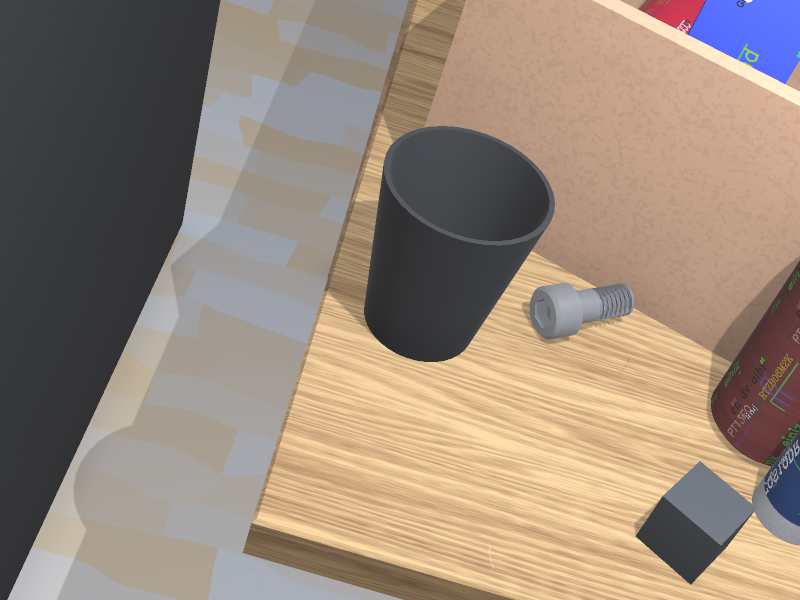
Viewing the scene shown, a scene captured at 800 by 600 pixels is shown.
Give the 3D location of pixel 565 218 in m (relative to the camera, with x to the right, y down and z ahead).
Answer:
(0.099, -0.049, 0.746)

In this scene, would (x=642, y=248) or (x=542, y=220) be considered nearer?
(x=542, y=220)

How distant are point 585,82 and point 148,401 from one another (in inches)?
35.87

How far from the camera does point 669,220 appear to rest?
71.2 centimetres

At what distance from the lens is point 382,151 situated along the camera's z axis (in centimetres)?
80.4

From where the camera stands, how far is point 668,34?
655 millimetres

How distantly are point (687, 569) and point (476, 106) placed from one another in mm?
290

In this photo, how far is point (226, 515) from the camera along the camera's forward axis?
1.388 m

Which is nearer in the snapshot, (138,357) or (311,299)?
(138,357)

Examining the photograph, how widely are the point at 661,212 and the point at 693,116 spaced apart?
0.214 feet

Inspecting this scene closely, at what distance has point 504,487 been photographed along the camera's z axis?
25.03 inches

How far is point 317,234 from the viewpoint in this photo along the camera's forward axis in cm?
174.8

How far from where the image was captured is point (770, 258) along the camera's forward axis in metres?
0.694

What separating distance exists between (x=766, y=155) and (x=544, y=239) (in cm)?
15.2

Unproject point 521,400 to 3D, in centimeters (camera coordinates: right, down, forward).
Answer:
(6.7, 5.5, 68.1)

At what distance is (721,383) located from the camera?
70.1 cm

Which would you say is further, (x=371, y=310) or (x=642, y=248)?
(x=642, y=248)

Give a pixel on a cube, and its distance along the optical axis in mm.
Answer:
(695, 522), 603 mm
